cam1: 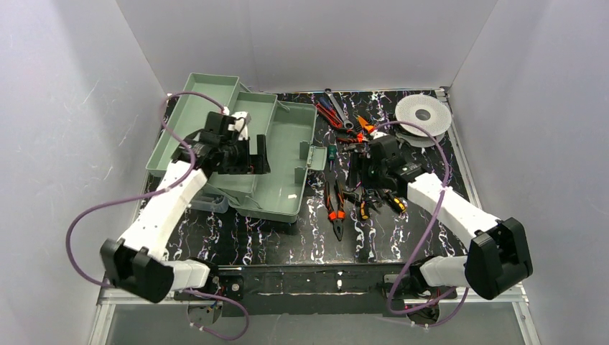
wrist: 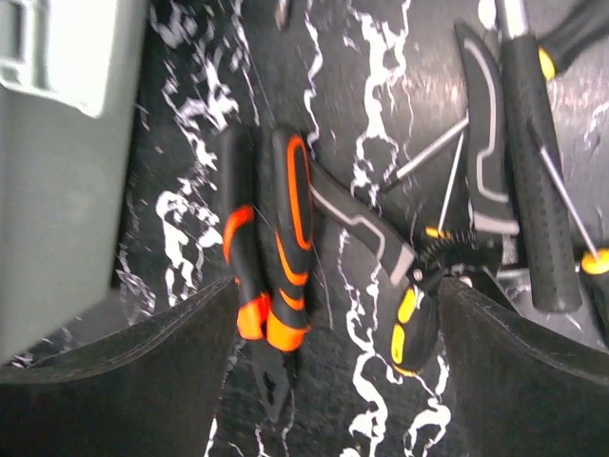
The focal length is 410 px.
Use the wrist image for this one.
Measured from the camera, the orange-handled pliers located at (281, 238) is 0.22m away.
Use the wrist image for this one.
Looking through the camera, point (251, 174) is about 0.25m away.
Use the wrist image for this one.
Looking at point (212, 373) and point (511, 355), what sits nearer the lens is point (511, 355).
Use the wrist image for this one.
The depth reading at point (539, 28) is 0.19m.
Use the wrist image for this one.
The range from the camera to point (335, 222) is 0.23m.
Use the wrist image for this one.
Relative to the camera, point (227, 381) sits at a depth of 0.31m.
